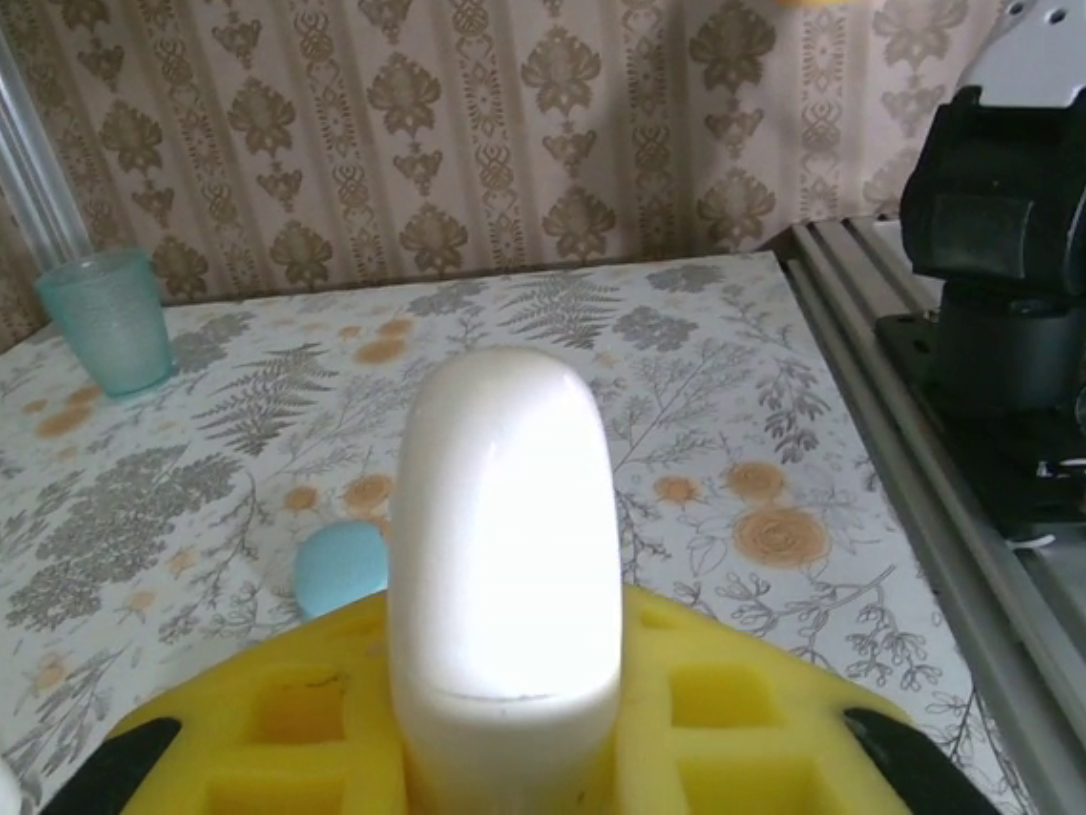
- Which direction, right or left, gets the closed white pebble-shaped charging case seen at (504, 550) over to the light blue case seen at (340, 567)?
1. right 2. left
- 2. left
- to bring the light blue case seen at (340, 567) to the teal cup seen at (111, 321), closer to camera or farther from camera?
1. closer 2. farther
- 2. farther
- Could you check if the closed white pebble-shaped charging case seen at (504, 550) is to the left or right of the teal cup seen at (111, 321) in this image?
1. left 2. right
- 2. right
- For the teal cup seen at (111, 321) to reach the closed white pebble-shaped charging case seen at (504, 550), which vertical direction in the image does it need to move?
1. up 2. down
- 2. down
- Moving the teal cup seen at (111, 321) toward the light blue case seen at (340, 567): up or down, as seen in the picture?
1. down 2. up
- 1. down
